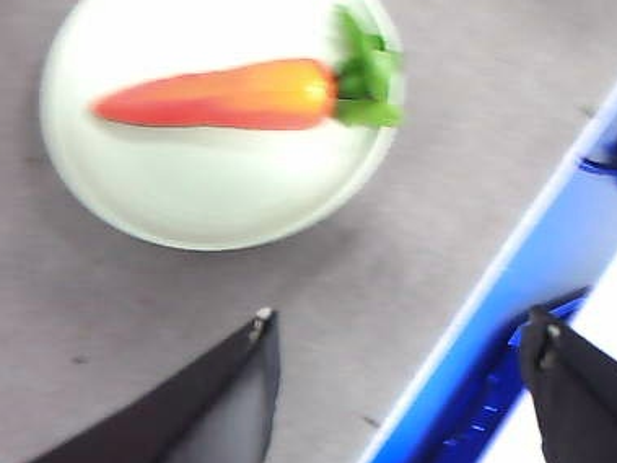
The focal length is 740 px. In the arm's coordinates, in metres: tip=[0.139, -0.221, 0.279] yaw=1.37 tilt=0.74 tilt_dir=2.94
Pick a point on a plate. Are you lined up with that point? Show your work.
Plate: pixel (181, 191)
Spot straight below the gripper: (404, 432)
Error right in the image ≈ -0.126 m
Error up in the image ≈ 0.129 m
Image right, in the arm's axes = (cos(yaw), sin(yaw)) = (cos(1.37), sin(1.37)) = (0.199, 0.980)
Image up, in the arm's axes = (-sin(yaw), cos(yaw)) = (-0.980, 0.199)
Move = error right × image right + error up × image up = -0.126 × (0.199, 0.980) + 0.129 × (-0.980, 0.199) = (-0.151, -0.098) m
Target = tip + move = (0.139, -0.221) + (-0.151, -0.098) = (-0.012, -0.319) m
Length of the move = √((-0.151)² + (-0.098)²) = 0.180 m
Lined up (within 0.02 m)? 0.180 ≥ 0.02, so no
